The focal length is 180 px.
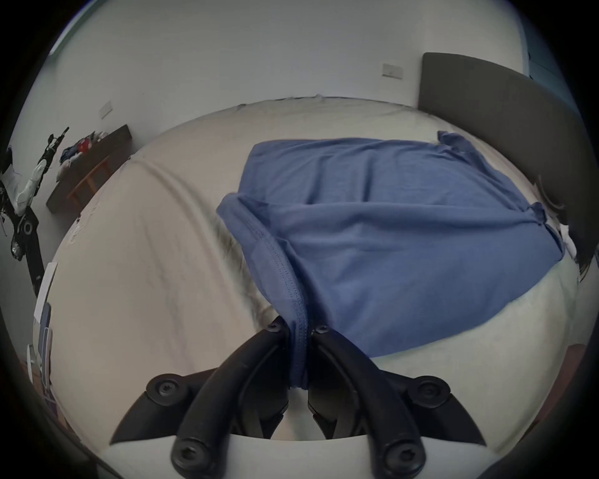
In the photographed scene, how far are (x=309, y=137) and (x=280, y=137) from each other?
6.5cm

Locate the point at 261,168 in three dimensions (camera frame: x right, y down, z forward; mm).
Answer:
(-58, -111, 255)

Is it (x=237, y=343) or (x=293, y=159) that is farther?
(x=293, y=159)

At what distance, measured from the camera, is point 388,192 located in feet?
0.659

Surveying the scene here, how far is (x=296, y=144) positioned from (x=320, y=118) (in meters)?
0.273

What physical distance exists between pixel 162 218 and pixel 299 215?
0.203 metres

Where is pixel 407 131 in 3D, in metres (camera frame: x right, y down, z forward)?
(0.316, -0.321, 0.396)

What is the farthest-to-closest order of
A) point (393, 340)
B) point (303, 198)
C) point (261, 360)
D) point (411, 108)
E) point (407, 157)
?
point (411, 108) > point (407, 157) > point (303, 198) > point (393, 340) > point (261, 360)

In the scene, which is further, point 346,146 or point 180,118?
point 180,118

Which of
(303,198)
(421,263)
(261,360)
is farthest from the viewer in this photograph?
(303,198)

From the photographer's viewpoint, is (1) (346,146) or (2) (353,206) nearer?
(2) (353,206)

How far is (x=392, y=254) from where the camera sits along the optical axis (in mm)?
143

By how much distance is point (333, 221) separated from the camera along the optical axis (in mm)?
158

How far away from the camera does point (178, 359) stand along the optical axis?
9.7 centimetres

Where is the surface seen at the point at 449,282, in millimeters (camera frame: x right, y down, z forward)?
(134, 38, 119)

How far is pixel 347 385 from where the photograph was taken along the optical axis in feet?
0.164

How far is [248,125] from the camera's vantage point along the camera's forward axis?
47.2 centimetres

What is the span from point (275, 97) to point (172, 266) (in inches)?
47.04

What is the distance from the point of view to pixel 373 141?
297 millimetres

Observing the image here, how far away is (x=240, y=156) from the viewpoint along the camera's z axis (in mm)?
301

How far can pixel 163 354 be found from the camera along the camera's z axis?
3.84 inches

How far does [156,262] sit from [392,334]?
0.238m

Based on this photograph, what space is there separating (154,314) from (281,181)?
210 mm
